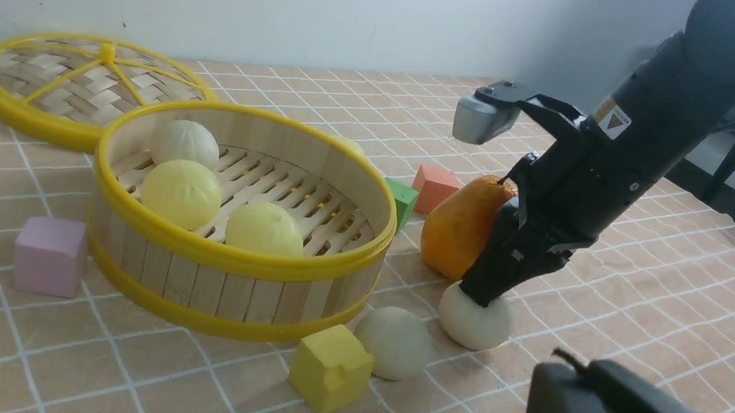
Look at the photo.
To push the yellow bun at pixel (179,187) off the farther of the photo's left and right edges, which side of it do I poke, left or right?
A. left B. right
Answer: A.
If you pull the yellow bun toward the centre of the photo, on which side of it are you, right or left?
A. left B. right
Answer: B.
